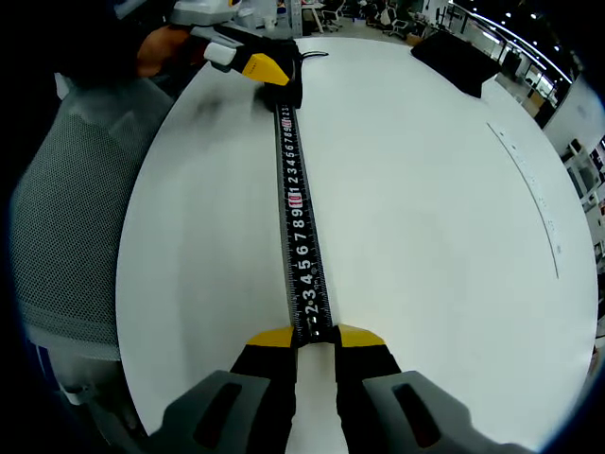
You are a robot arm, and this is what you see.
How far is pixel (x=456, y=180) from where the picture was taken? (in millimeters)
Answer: 168 millimeters
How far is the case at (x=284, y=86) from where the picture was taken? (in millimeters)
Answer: 182 millimeters
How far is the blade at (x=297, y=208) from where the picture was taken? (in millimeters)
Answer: 145 millimeters
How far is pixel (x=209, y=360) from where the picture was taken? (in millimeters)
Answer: 115 millimeters
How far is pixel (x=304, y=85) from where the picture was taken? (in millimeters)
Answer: 237 millimeters
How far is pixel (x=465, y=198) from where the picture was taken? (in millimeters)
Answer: 160 millimeters
